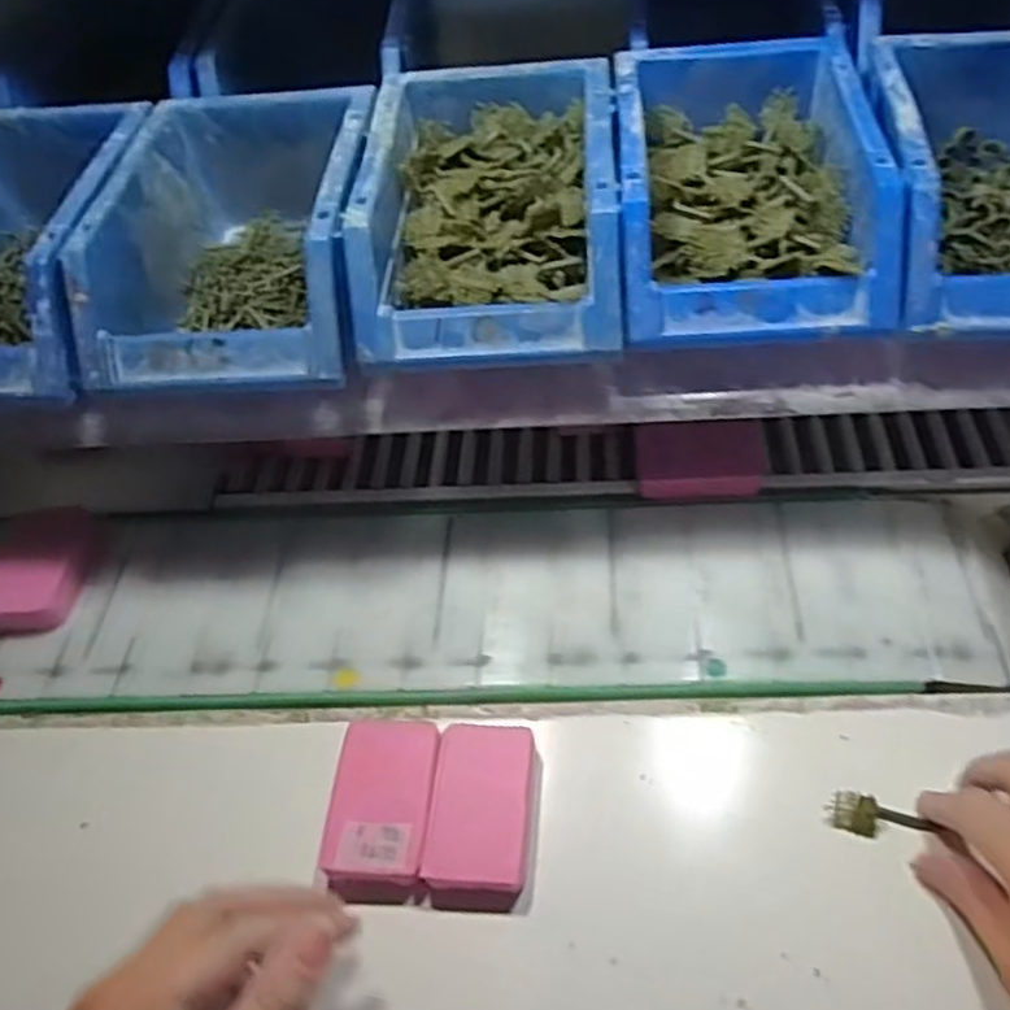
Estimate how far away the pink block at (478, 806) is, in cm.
38.0
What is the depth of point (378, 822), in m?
0.377
